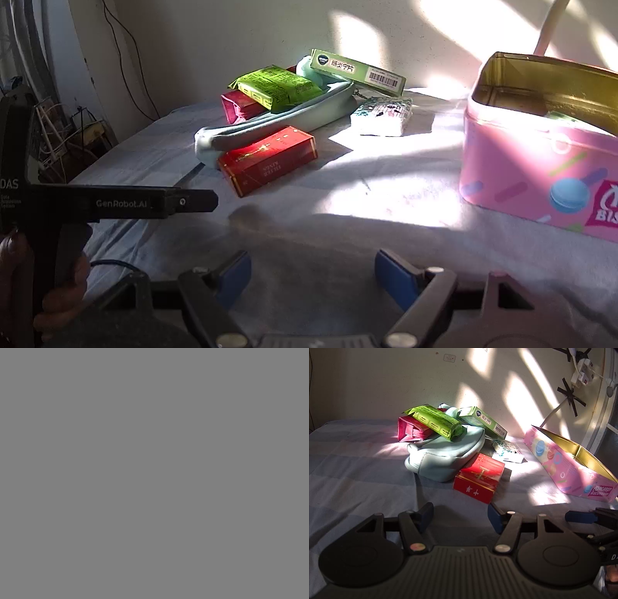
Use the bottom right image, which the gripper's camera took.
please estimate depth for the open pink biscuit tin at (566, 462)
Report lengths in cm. ~24.3 cm.
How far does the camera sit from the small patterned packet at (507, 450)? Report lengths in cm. ~29.4 cm.
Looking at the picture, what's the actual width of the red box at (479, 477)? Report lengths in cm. ~5.4 cm.
